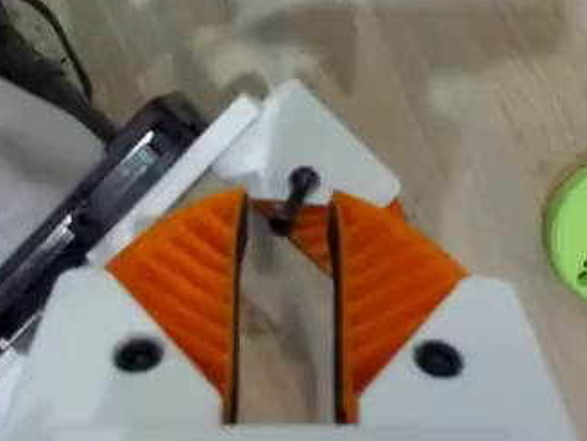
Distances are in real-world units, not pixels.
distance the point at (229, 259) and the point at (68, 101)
10.2 cm
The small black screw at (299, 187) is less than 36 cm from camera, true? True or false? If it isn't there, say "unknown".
true
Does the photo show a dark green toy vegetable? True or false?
false
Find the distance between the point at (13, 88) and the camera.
17.2 cm
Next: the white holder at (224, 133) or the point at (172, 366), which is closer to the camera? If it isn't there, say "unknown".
the point at (172, 366)
